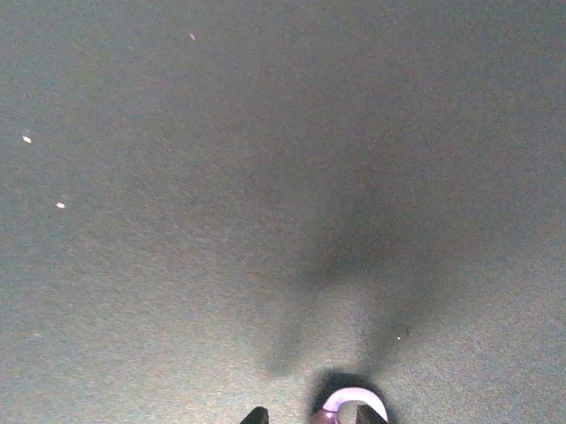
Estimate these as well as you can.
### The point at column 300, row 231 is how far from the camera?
11.8 cm

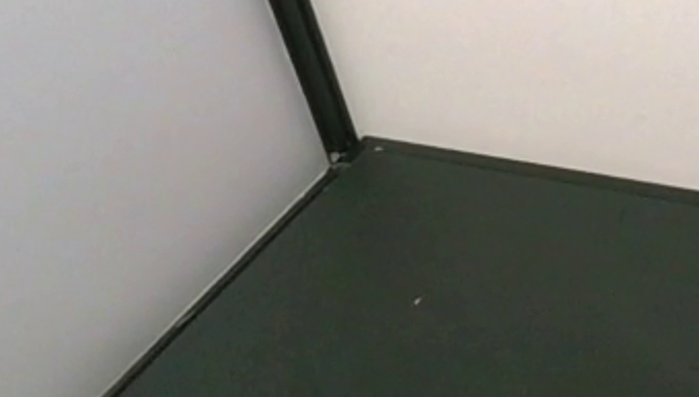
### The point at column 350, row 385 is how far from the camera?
68.2 cm

